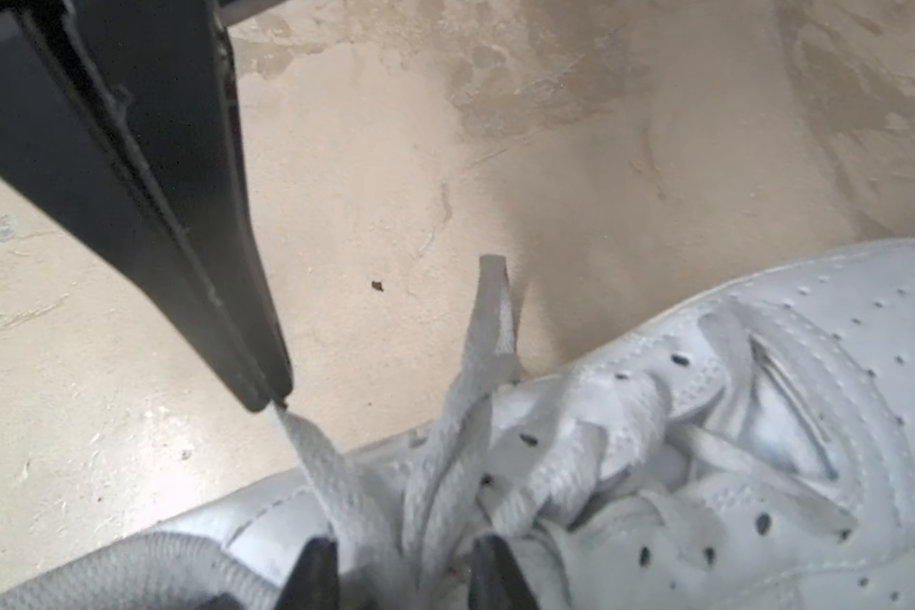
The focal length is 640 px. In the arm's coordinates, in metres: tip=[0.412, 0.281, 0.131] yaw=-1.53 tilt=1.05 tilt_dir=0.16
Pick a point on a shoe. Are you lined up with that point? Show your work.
Shoe: at (792, 499)
Going straight down, the gripper lands at: (406, 586)
Offset right in the image ≈ 0.071 m
Offset up in the image ≈ 0.015 m
Image right, in the arm's axes = (cos(yaw), sin(yaw)) = (cos(-1.53), sin(-1.53)) = (0.041, -0.999)
Image up, in the arm's axes = (-sin(yaw), cos(yaw)) = (0.999, 0.041)
Move = offset right × image right + offset up × image up = 0.071 × (0.041, -0.999) + 0.015 × (0.999, 0.041) = (0.018, -0.070) m
Target = tip + move = (0.412, 0.281) + (0.018, -0.070) = (0.430, 0.211) m
Length of the move = √(0.018² + (-0.070)²) = 0.072 m
Lined up (within 0.02 m)? 0.072 ≥ 0.02, so no
